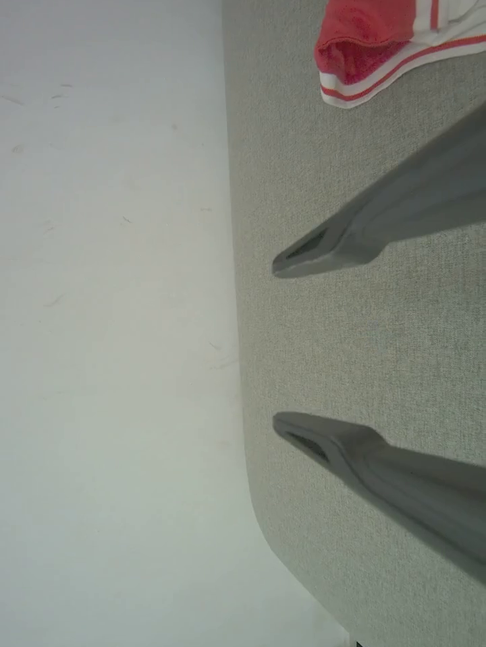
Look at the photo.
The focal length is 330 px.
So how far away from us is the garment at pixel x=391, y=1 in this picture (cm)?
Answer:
19.1 cm or so.
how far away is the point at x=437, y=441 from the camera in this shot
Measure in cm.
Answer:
The camera is 20.9 cm from the point at x=437, y=441.
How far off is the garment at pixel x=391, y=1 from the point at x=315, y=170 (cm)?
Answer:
They're about 10.8 cm apart.
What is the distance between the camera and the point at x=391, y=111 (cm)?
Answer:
Looks like 21.1 cm.
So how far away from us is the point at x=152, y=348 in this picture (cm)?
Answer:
About 50.9 cm from the camera.
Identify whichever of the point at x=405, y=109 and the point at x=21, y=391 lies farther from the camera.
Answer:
It would be the point at x=21, y=391.
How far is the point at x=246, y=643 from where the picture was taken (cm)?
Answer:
Depth: 59.0 cm.
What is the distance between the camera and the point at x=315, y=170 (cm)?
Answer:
27.2 cm, roughly.
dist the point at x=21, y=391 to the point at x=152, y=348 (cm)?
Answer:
approx 18.3 cm
